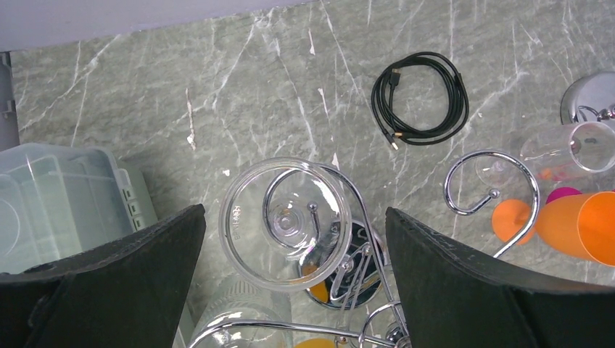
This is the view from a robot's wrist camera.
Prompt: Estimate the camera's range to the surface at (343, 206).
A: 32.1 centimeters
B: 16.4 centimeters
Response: B

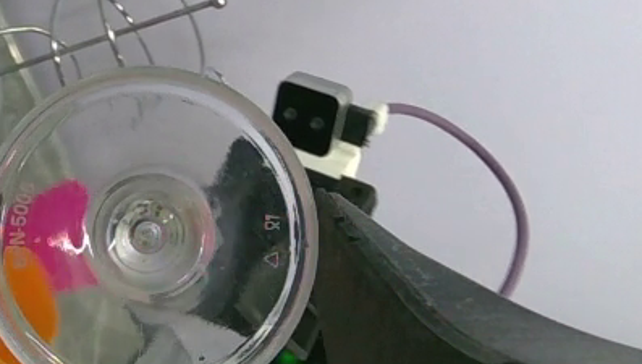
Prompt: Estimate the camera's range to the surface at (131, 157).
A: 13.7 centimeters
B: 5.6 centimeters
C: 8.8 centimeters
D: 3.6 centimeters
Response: A

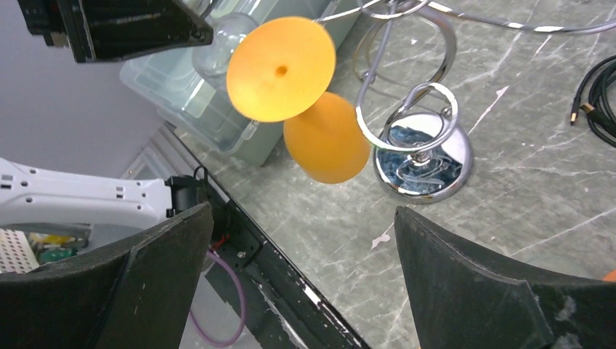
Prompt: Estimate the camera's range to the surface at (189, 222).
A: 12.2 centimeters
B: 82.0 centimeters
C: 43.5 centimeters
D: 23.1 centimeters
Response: A

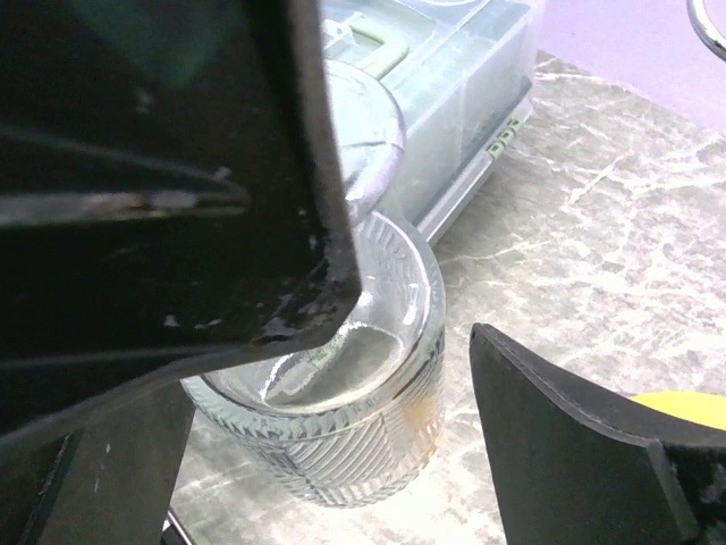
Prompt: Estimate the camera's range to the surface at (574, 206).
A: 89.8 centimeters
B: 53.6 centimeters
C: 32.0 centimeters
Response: B

